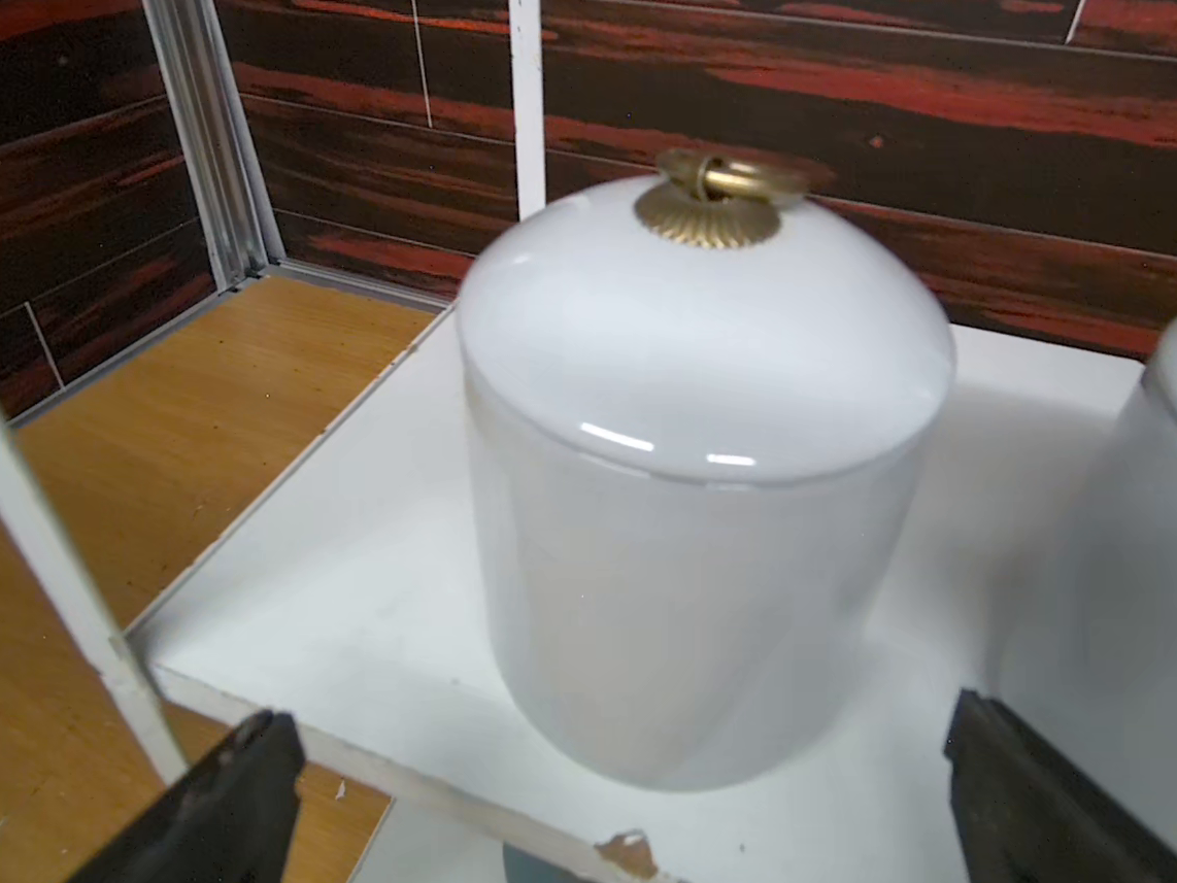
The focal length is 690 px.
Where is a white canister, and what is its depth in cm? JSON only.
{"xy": [709, 357], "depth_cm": 8.4}
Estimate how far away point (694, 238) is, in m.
0.09
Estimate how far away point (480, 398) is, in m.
0.10
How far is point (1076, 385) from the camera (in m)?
0.23
